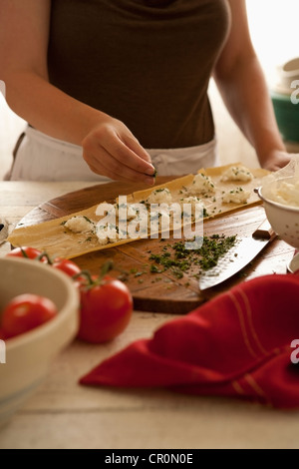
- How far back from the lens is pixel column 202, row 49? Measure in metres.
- The camera is 1.54 metres from pixel column 202, row 49.
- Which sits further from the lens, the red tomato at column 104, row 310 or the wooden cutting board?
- Probably the wooden cutting board.
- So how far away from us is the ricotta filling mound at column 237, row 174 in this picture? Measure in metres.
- That's 1.47 metres.
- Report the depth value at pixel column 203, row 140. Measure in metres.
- 1.65 metres.
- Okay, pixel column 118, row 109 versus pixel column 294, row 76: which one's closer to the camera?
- Pixel column 118, row 109 is nearer the lens.
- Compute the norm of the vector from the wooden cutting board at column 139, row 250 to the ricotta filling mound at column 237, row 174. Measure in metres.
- I'd say 0.33 metres.
